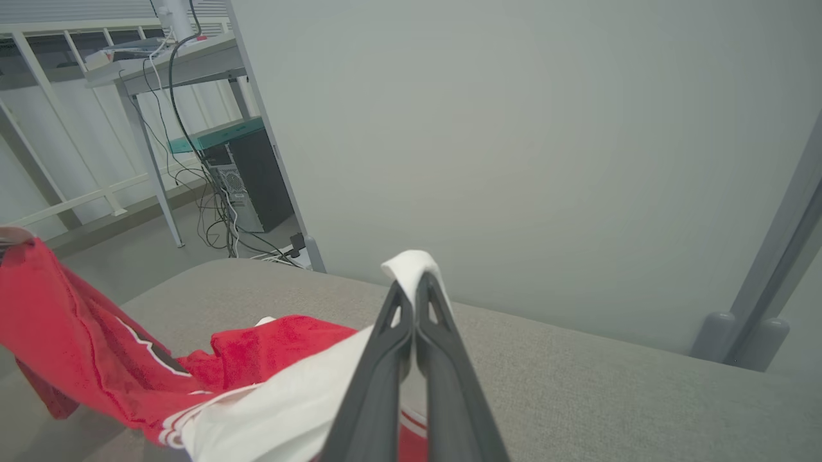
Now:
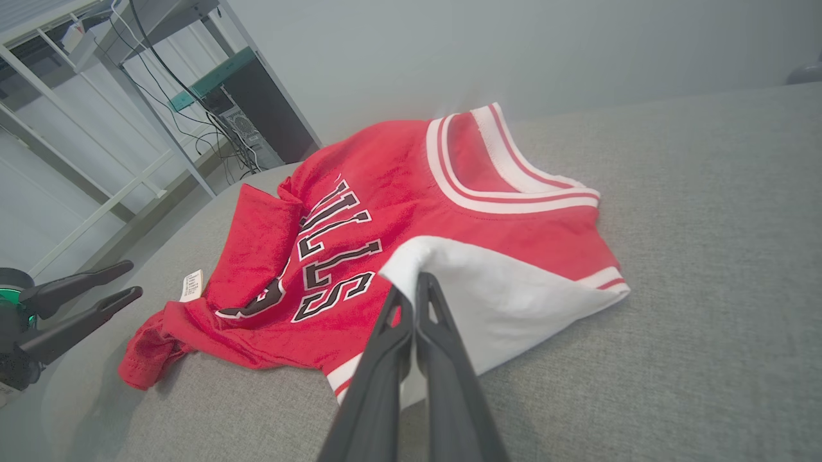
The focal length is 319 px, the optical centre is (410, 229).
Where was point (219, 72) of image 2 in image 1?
[228, 132]
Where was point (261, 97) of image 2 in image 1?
[260, 161]
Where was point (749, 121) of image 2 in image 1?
[678, 415]
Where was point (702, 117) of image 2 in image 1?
[642, 393]
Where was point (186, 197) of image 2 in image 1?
[144, 223]
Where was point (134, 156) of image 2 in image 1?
[107, 169]
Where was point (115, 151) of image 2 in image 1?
[89, 159]
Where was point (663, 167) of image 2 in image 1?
[605, 445]
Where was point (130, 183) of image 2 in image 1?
[92, 193]
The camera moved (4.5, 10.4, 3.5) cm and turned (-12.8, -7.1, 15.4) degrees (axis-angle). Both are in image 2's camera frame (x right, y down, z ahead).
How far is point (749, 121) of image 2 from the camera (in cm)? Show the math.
In image 1: (678, 415)
Lens distortion: too large to triangulate
Estimated depth: about 20.6 cm
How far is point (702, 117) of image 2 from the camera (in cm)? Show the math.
In image 1: (642, 393)
Lens distortion: too large to triangulate
Estimated depth: about 22.8 cm
